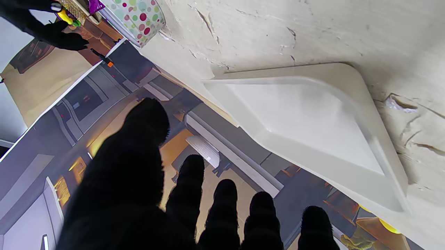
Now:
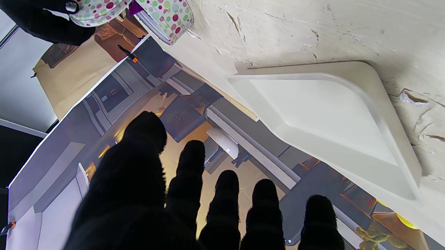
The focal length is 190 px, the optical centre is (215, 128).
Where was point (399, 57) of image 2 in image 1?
[386, 57]
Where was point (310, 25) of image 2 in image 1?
[286, 22]
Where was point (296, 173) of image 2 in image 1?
[279, 181]
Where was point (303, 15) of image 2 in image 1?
[278, 11]
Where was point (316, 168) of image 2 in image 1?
[298, 175]
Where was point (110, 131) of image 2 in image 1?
[82, 141]
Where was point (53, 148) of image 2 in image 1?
[17, 161]
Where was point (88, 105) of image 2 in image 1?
[58, 113]
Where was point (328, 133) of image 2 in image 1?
[309, 140]
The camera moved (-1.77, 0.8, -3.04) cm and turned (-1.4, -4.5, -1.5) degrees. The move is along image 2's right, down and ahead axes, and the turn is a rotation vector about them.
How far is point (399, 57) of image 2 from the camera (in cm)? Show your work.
In image 1: (386, 57)
Lens distortion: too large to triangulate
Depth by eye ≈ 14.9 cm
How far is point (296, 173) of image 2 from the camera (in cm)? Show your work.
In image 1: (279, 181)
Lens distortion: small
Without the rotation = (279, 181) rotated by (1.4, 4.5, 1.5) degrees = (294, 179)
Parallax in y = 179 − 173 = 6 px, too small to triangulate
Depth by eye ≈ 51.2 cm
